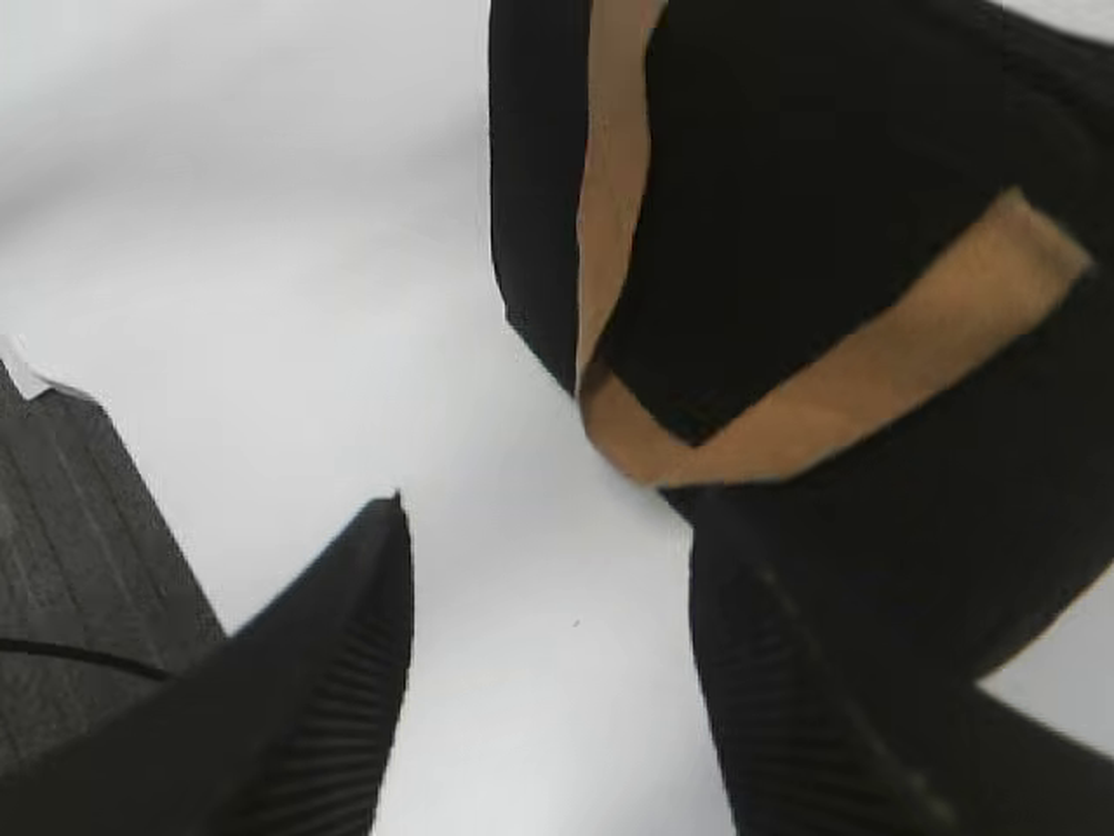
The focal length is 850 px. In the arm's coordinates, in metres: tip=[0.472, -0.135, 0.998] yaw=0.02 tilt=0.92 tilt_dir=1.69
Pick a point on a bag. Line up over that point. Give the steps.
Bag: at (836, 316)
Where the gripper would land: (618, 731)
Offset right in the image ≈ 0.069 m
Offset up in the image ≈ 0.089 m
Image right, in the arm's axes = (cos(yaw), sin(yaw)) = (cos(0.02), sin(0.02)) = (1.000, 0.020)
Image up, in the arm's axes = (-sin(yaw), cos(yaw)) = (-0.020, 1.000)
Move = offset right × image right + offset up × image up = 0.069 × (1.000, 0.020) + 0.089 × (-0.020, 1.000) = (0.067, 0.090) m
New position = tip + move = (0.472, -0.135) + (0.067, 0.090) = (0.539, -0.045) m
Length of the move = √(0.067² + 0.090²) = 0.112 m
Lined up before moving (within 0.02 m)? 0.112 ≥ 0.02, so no
